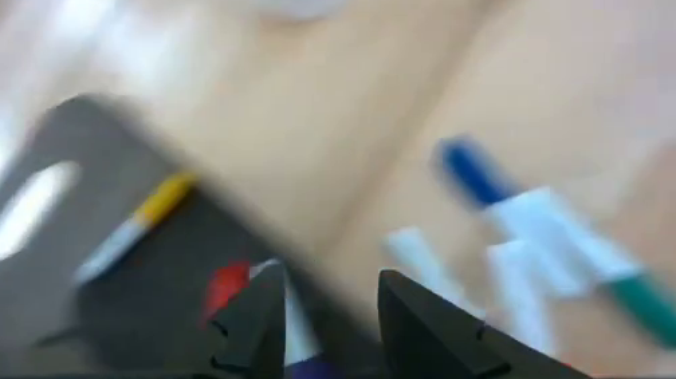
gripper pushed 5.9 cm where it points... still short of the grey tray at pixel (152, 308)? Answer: Yes.
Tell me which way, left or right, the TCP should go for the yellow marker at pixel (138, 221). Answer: Left.
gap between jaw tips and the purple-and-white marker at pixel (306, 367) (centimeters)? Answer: About 12.3 cm.
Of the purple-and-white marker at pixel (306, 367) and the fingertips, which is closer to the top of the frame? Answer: The fingertips.
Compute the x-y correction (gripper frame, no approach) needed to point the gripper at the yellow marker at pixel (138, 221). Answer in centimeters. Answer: Left: 10.2 cm, down: 3.6 cm.
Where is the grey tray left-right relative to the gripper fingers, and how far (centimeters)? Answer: Left: 9.2 cm.
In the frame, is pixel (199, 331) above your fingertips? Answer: No.
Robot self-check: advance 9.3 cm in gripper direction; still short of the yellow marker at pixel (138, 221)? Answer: Yes.
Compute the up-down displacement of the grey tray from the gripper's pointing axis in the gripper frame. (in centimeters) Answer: Down: 8.0 cm.
